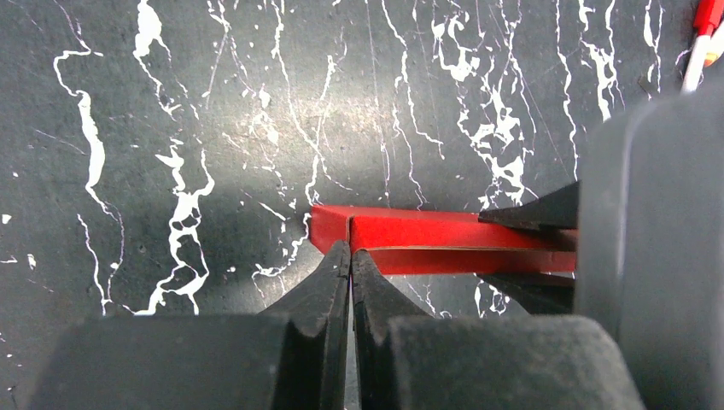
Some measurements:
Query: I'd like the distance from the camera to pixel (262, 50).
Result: about 8.3 inches
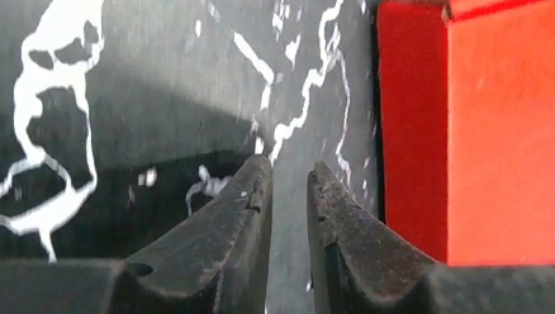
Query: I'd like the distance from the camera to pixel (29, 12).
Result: about 4.5 inches
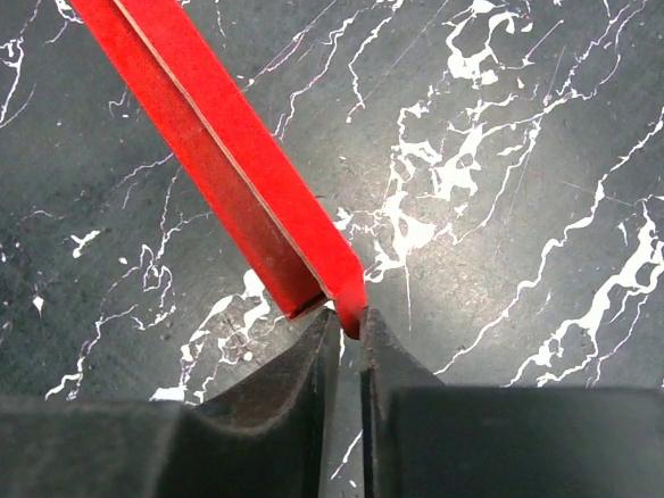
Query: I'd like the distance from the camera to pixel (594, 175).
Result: about 9.0 inches
